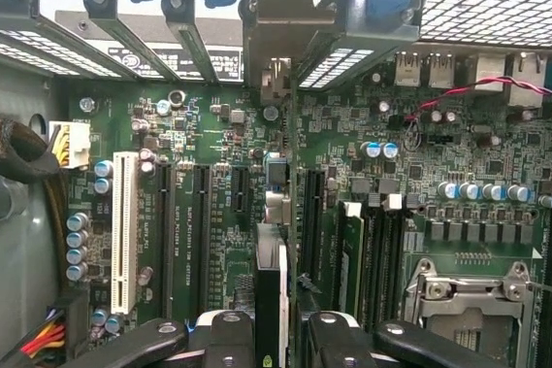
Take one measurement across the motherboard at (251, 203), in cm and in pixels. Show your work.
Real size ≈ 27.2 cm
Edge pixels: (69, 193), (548, 220)
Apparent size = √((548 − 69)² + (220 − 193)²) = 480 px
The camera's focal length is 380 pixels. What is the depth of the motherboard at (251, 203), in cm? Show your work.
Depth = focal length × real size ÷ apparent size = 380 × 27.2 ÷ 480 = 21.5 cm
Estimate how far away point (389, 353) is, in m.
0.094
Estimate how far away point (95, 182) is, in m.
0.204
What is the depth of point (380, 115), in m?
0.211
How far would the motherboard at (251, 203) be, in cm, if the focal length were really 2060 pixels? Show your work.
Depth = focal length × real size ÷ apparent size = 2060 × 27.2 ÷ 480 = 116.7 cm
